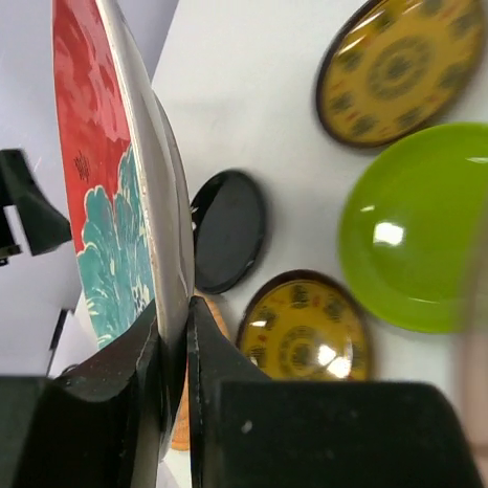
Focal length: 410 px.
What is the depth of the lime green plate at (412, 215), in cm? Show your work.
Actual size ≈ 15.0 cm
Edges: (385, 320), (444, 124)
Size in the image = √((444 − 385)² + (320 − 124)²) = 205 px
Distance from the camera = focal length × actual size / size in the image = 410 × 15.0 / 205 = 30.0 cm
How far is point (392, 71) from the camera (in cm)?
35.6
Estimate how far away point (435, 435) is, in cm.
3.2
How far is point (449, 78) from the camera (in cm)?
31.1
